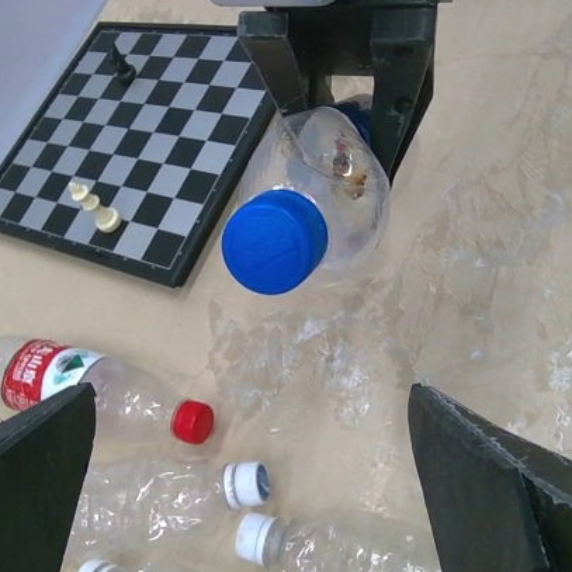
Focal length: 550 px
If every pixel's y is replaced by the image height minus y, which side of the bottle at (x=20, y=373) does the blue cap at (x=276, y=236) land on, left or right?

right

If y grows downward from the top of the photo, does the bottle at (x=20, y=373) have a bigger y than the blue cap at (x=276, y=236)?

yes

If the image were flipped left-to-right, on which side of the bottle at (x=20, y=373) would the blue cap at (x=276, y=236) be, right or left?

left

